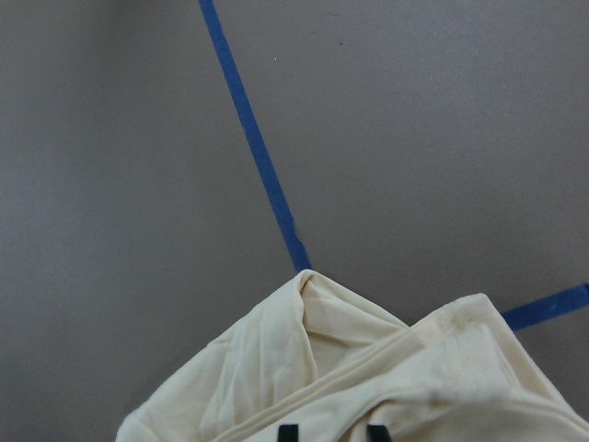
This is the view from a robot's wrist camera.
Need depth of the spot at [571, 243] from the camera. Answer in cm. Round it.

20 centimeters.

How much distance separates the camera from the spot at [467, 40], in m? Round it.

0.24 meters.

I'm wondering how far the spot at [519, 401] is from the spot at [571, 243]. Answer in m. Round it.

0.08 meters.

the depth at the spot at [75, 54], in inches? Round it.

13 inches.

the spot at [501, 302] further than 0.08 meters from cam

Yep.

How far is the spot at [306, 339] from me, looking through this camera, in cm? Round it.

22 centimeters.

